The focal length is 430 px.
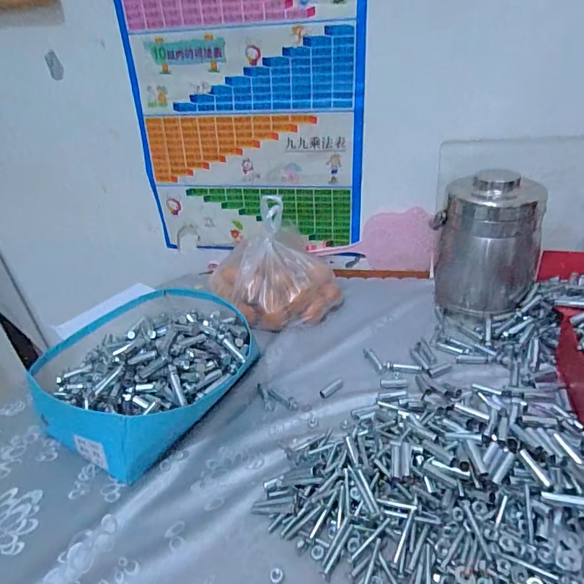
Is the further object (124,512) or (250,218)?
(250,218)

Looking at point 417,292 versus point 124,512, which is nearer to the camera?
point 124,512

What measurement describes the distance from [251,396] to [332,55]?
600 millimetres

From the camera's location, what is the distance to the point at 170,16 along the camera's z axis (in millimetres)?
781

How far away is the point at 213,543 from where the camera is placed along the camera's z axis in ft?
1.455

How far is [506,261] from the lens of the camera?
2.244 feet

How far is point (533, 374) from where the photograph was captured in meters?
0.604

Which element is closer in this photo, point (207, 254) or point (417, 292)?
point (417, 292)

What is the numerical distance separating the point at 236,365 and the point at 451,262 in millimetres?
408

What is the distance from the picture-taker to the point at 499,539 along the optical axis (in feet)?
1.336

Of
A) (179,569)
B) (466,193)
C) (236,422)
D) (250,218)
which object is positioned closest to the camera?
(179,569)

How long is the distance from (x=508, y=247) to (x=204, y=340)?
0.492 meters

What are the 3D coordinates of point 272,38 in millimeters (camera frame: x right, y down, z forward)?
(-35, -453, 760)

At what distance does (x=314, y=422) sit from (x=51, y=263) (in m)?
1.027

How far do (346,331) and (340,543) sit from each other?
0.364 m

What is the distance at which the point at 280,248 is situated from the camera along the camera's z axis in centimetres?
79.0

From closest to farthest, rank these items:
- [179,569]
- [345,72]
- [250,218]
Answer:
1. [179,569]
2. [345,72]
3. [250,218]

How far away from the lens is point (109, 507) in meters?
0.487

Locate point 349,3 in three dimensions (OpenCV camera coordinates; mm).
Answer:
(95, -479, 708)

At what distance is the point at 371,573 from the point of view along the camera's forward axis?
1.307ft

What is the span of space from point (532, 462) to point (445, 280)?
36.4 cm

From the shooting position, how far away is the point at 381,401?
58.3cm

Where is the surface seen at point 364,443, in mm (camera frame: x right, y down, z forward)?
(84, 175, 490)
